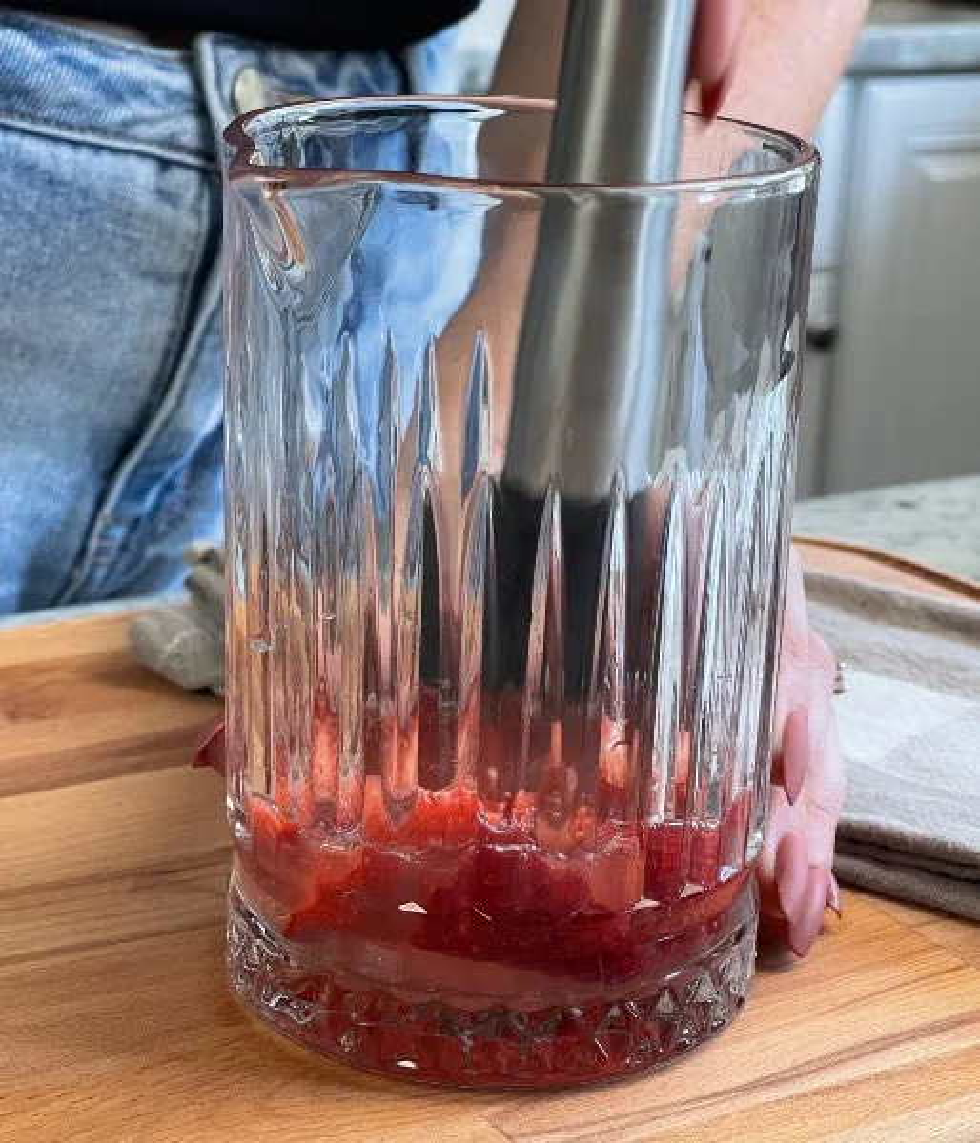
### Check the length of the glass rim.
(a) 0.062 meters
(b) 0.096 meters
b

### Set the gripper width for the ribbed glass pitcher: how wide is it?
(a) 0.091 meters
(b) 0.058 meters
a

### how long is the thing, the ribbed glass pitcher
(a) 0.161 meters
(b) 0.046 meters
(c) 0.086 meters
a

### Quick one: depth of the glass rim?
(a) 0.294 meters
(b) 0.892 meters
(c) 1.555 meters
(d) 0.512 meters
d

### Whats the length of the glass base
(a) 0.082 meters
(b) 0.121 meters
a

